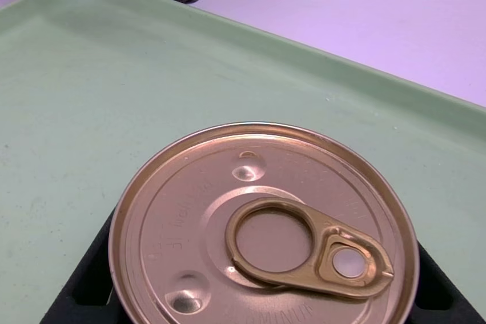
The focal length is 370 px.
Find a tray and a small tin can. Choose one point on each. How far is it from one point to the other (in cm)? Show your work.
Tray: at (9, 122), depth ≈ 16.3 cm
Small tin can: at (264, 259), depth ≈ 8.0 cm
Gap across the image ≈ 11.3 cm
Depth gap = 16.3 − 8.0 = 8.3 cm
Total distance = √(gap across the image² + depth gap²) = √(11.3² + 8.3²) = 14.0 cm
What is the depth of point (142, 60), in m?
0.19
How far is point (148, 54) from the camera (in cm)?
18.9
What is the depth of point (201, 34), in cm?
19.6
